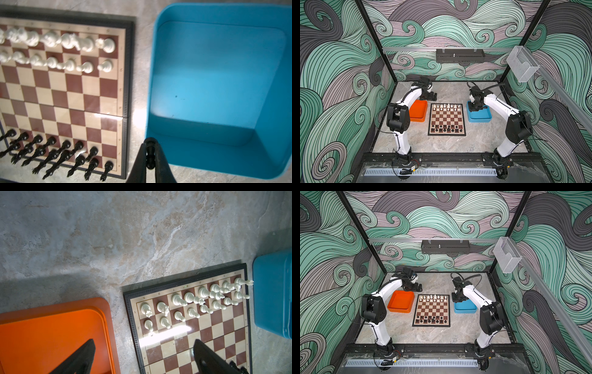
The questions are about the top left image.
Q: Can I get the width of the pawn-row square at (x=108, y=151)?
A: 3.0 centimeters
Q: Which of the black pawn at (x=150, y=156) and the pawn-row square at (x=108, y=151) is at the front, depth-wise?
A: The black pawn
